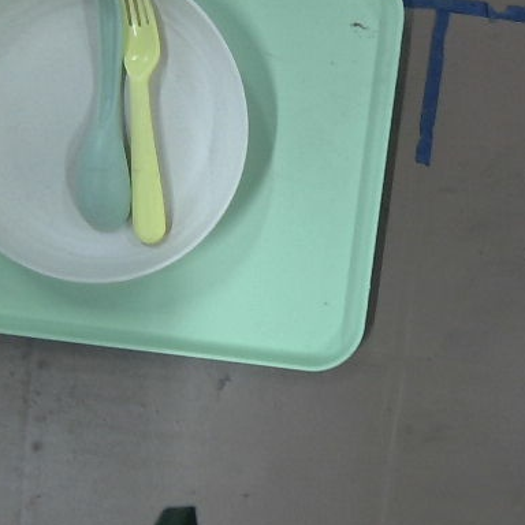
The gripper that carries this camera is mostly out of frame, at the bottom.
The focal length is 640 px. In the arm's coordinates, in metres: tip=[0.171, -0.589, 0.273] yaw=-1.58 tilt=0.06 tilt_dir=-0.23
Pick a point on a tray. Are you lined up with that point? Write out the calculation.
Tray: pixel (272, 290)
Where the gripper would land: (354, 356)
Gap right in the image ≈ -0.054 m
Gap up in the image ≈ 0.046 m
Image right, in the arm's axes = (cos(yaw), sin(yaw)) = (cos(-1.58), sin(-1.58)) = (-0.009, -1.000)
Image up, in the arm's axes = (-sin(yaw), cos(yaw)) = (1.000, -0.009)
Move = gap right * image right + gap up * image up = -0.054 * (-0.009, -1.000) + 0.046 * (1.000, -0.009) = (0.046, 0.054) m
New position = tip + move = (0.171, -0.589) + (0.046, 0.054) = (0.217, -0.535) m
Length of the move = sqrt(0.046^2 + 0.054^2) = 0.071 m
Lined up (within 0.02 m)? 0.071 >= 0.02, so no
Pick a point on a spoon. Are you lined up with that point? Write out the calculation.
Spoon: pixel (101, 183)
Where the gripper would land: (354, 356)
Gap right in the image ≈ -0.164 m
Gap up in the image ≈ 0.118 m
Image right, in the arm's axes = (cos(yaw), sin(yaw)) = (cos(-1.58), sin(-1.58)) = (-0.009, -1.000)
Image up, in the arm's axes = (-sin(yaw), cos(yaw)) = (1.000, -0.009)
Move = gap right * image right + gap up * image up = -0.164 * (-0.009, -1.000) + 0.118 * (1.000, -0.009) = (0.119, 0.163) m
New position = tip + move = (0.171, -0.589) + (0.119, 0.163) = (0.290, -0.426) m
Length of the move = sqrt(0.119^2 + 0.163^2) = 0.202 m
Lined up (within 0.02 m)? 0.202 >= 0.02, so no
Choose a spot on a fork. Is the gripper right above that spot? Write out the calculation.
Fork: pixel (141, 29)
Where the gripper would land: (354, 356)
Gap right in the image ≈ -0.132 m
Gap up in the image ≈ 0.215 m
Image right, in the arm's axes = (cos(yaw), sin(yaw)) = (cos(-1.58), sin(-1.58)) = (-0.009, -1.000)
Image up, in the arm's axes = (-sin(yaw), cos(yaw)) = (1.000, -0.009)
Move = gap right * image right + gap up * image up = -0.132 * (-0.009, -1.000) + 0.215 * (1.000, -0.009) = (0.216, 0.130) m
New position = tip + move = (0.171, -0.589) + (0.216, 0.130) = (0.387, -0.459) m
Length of the move = sqrt(0.216^2 + 0.130^2) = 0.252 m
Lined up (within 0.02 m)? 0.252 >= 0.02, so no
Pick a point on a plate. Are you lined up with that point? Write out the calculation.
Plate: pixel (11, 97)
Where the gripper would land: (354, 356)
Gap right in the image ≈ -0.221 m
Gap up in the image ≈ 0.176 m
Image right, in the arm's axes = (cos(yaw), sin(yaw)) = (cos(-1.58), sin(-1.58)) = (-0.009, -1.000)
Image up, in the arm's axes = (-sin(yaw), cos(yaw)) = (1.000, -0.009)
Move = gap right * image right + gap up * image up = -0.221 * (-0.009, -1.000) + 0.176 * (1.000, -0.009) = (0.178, 0.219) m
New position = tip + move = (0.171, -0.589) + (0.178, 0.219) = (0.349, -0.370) m
Length of the move = sqrt(0.178^2 + 0.219^2) = 0.282 m
Lined up (within 0.02 m)? 0.282 >= 0.02, so no
